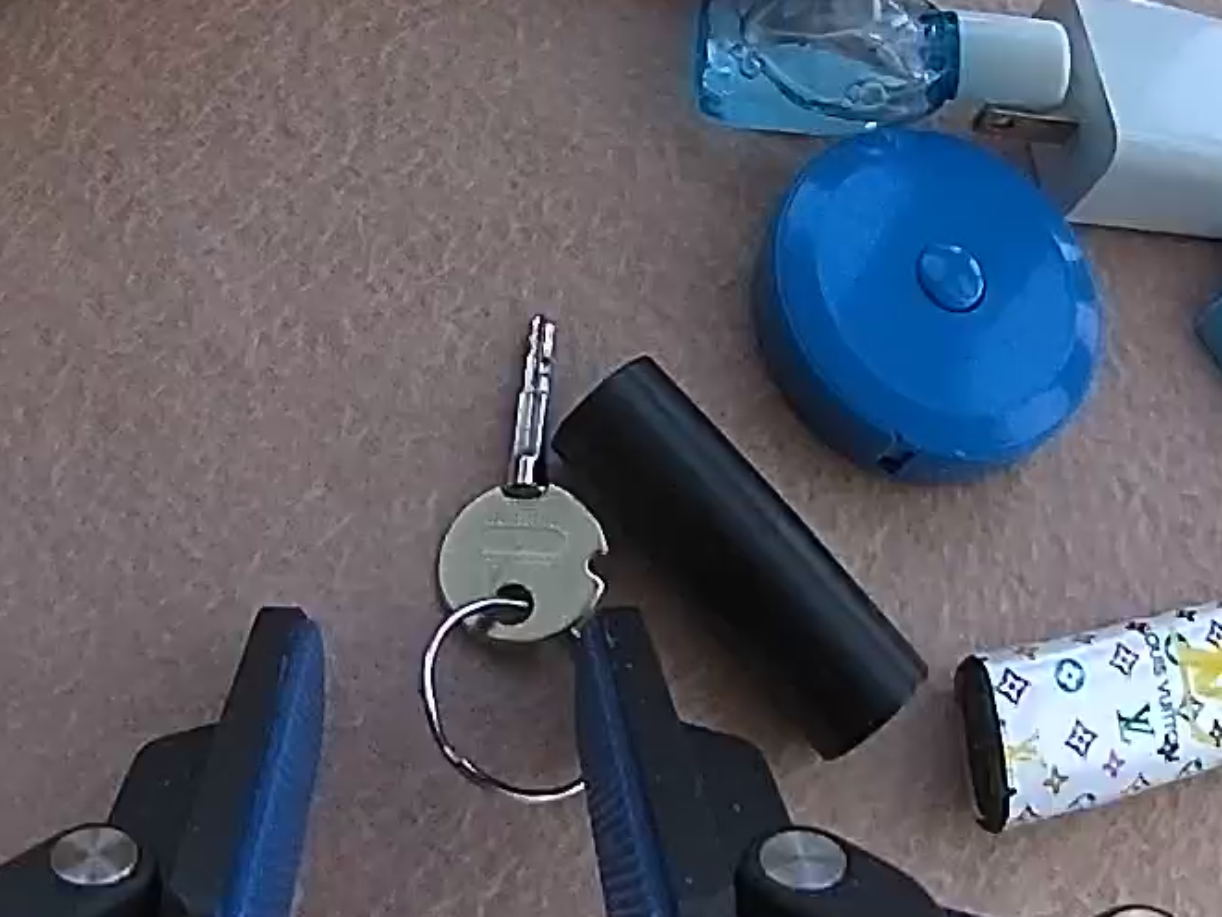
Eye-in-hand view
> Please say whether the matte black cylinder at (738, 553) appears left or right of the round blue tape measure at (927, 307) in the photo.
left
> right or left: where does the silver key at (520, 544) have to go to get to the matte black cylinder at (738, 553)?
right
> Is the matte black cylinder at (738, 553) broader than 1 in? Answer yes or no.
no
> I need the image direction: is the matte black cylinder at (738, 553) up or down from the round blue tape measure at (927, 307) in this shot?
down
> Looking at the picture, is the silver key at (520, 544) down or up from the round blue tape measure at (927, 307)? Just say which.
down
